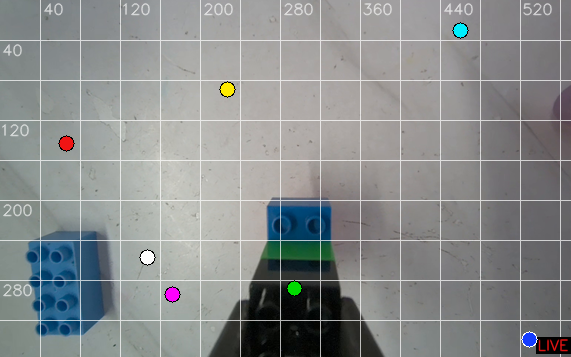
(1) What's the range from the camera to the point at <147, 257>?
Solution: 19.0 centimeters
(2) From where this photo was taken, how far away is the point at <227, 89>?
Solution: 16.9 centimeters
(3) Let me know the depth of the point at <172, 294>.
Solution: 19.3 centimeters
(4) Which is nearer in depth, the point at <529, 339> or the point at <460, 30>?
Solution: The point at <460, 30>
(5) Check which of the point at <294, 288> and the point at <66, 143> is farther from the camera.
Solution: The point at <66, 143>
